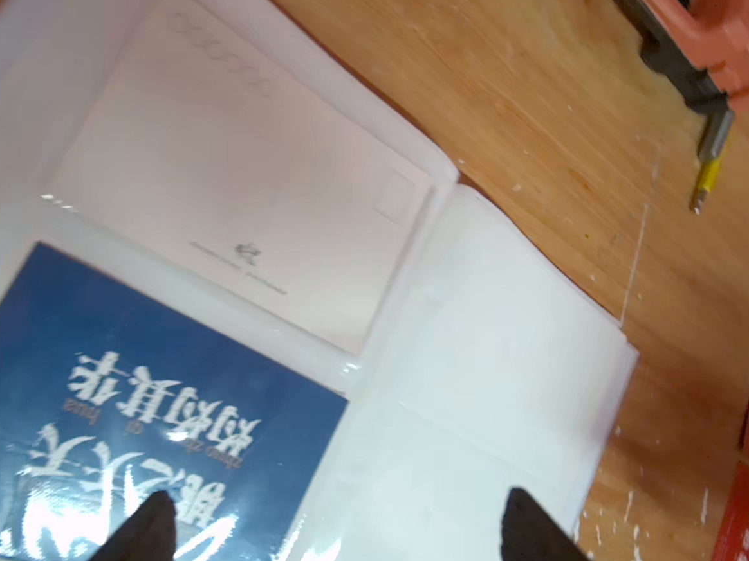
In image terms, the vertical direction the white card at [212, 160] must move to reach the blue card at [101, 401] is down.
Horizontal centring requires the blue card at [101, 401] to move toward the right.
